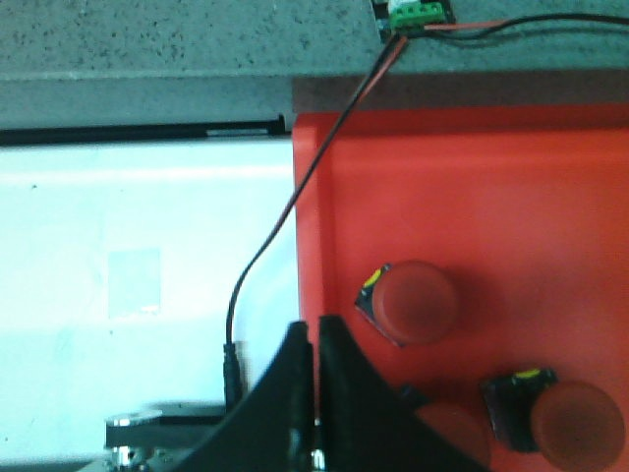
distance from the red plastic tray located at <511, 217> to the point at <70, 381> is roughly 28cm
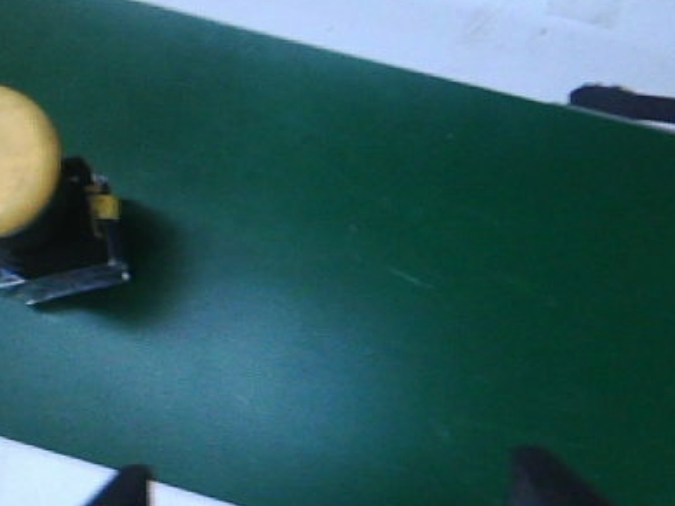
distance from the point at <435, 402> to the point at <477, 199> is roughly 7cm
